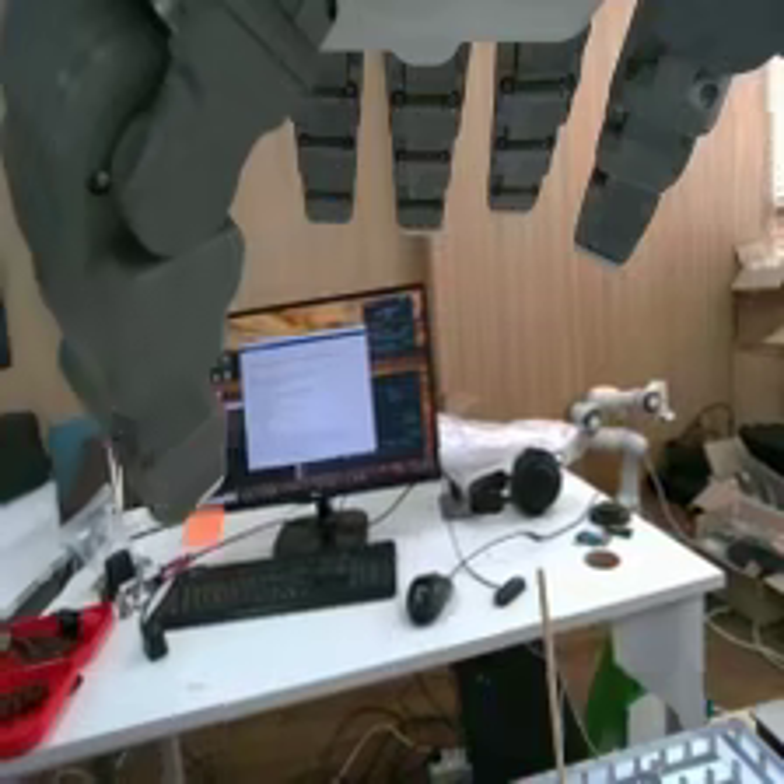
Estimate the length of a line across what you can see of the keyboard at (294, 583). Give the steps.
True span: about 42.4 cm
Opposite edges: (163, 602), (392, 570)
Span in the image = sqrt((392 - 163)^2 + (602 - 570)^2) = 231 px
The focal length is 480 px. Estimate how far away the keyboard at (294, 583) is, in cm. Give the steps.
Distance = focal length * true span / span in the image = 480 * 42.4 / 231 = 88.1 cm
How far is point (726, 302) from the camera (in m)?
2.880
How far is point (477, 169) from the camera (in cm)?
246.8
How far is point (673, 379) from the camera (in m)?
2.843
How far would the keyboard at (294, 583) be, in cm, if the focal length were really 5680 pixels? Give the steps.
Distance = focal length * true span / span in the image = 5680 * 42.4 / 231 = 1042.6 cm
